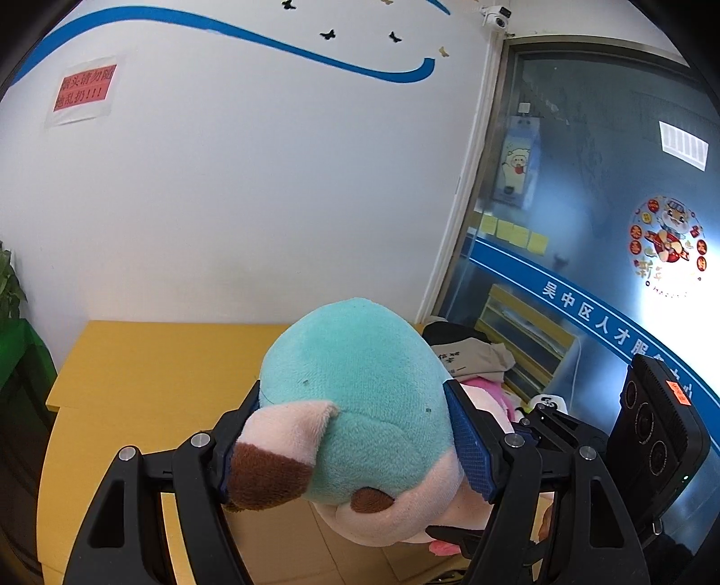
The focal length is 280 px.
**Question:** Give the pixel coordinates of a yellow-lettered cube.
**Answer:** Not in this picture

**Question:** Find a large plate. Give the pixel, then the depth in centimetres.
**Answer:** Not in this picture

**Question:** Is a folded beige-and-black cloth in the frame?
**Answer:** Yes

